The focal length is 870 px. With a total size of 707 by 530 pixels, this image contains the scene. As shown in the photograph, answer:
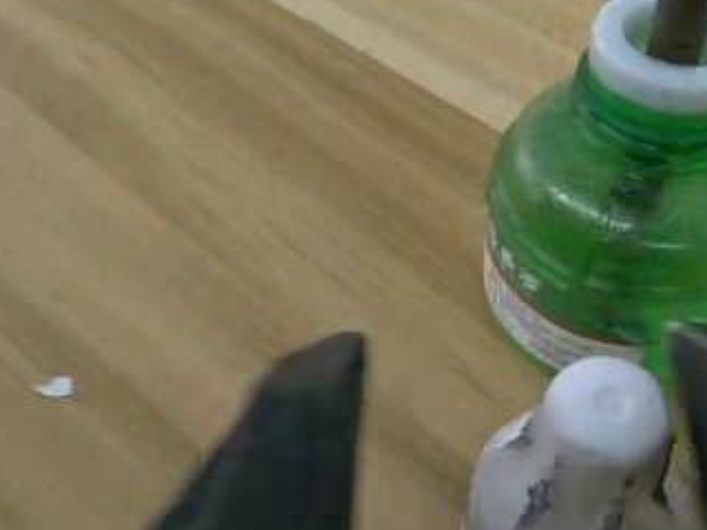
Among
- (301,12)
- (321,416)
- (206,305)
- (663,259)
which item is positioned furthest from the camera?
(301,12)

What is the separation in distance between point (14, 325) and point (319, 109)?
0.082 meters

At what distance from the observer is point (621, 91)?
11.4 centimetres

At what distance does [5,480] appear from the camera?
14.9 centimetres

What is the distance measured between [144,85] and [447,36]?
0.253 feet

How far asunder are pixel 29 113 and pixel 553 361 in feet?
0.444

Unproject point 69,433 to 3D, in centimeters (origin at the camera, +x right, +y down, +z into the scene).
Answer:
(-4.9, 2.9, 15.4)

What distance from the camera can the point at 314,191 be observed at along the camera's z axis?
0.188 metres

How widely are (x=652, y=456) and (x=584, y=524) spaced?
13mm

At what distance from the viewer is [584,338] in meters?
0.139

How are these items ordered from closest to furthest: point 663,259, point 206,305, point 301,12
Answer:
point 663,259, point 206,305, point 301,12

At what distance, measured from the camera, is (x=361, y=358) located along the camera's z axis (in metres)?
0.089

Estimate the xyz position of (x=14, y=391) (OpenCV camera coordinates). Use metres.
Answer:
(-0.060, 0.023, 0.160)

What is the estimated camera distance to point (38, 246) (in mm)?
181

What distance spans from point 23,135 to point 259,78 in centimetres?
5.5

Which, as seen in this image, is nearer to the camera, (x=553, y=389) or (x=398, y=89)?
(x=553, y=389)

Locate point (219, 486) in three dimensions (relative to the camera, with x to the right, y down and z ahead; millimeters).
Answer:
(-11, 18, 71)

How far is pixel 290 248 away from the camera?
0.583ft

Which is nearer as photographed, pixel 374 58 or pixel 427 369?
pixel 427 369

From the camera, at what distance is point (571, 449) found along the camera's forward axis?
0.091 meters

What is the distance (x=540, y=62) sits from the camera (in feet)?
0.705

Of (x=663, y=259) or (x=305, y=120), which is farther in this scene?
(x=305, y=120)

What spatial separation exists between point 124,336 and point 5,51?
0.098 m
